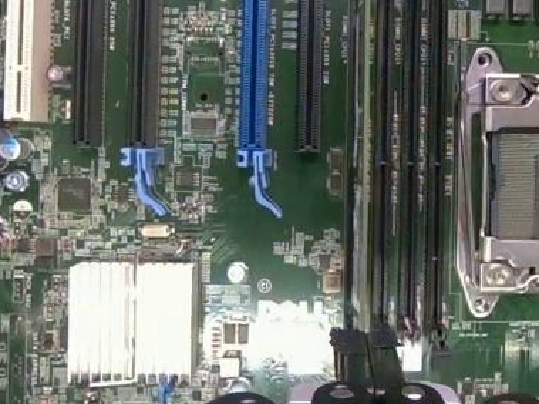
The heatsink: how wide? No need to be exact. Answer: ~44 millimetres
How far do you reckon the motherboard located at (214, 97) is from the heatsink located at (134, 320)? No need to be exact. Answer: ~87 millimetres
